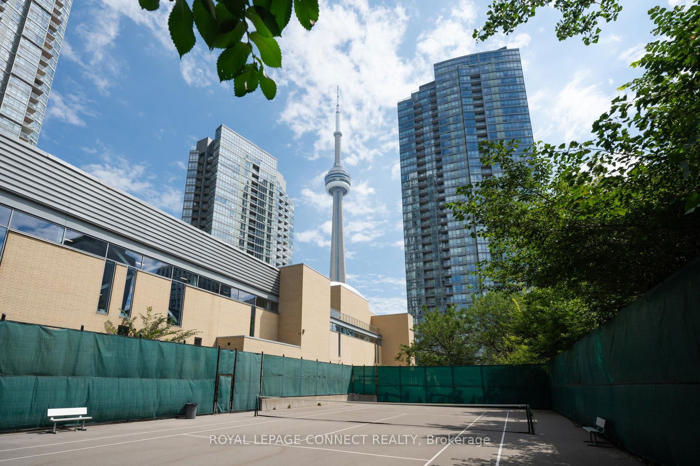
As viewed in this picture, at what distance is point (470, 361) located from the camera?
45531mm

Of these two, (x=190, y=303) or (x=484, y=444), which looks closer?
(x=484, y=444)

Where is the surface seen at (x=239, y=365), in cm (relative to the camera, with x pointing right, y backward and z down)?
(-608, -2248, 725)

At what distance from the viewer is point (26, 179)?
1939 centimetres

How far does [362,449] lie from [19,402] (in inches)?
402

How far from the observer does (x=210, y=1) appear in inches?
81.4

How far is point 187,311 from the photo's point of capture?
92.9ft

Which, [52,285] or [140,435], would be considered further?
[52,285]

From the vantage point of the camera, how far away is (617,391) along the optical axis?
10.0 metres

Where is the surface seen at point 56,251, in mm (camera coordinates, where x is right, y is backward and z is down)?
(-14715, -20578, 933)

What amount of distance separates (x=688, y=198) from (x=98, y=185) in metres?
26.2

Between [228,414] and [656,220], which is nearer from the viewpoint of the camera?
[656,220]

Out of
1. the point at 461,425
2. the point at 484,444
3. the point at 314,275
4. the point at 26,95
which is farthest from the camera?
the point at 26,95

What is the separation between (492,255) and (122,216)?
21.3 meters

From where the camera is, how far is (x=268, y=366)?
25.3 metres

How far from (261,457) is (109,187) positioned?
20172 millimetres

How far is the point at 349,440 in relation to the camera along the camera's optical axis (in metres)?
12.1

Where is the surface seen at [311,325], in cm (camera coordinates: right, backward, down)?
(-372, -3941, 885)

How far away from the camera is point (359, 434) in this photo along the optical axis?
13.5 meters

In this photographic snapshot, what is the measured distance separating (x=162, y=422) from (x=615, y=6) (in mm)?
19344

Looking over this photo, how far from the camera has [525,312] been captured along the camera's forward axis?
24234 millimetres

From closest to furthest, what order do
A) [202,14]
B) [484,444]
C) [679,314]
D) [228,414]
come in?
[202,14] → [679,314] → [484,444] → [228,414]

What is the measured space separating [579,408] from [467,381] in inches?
672
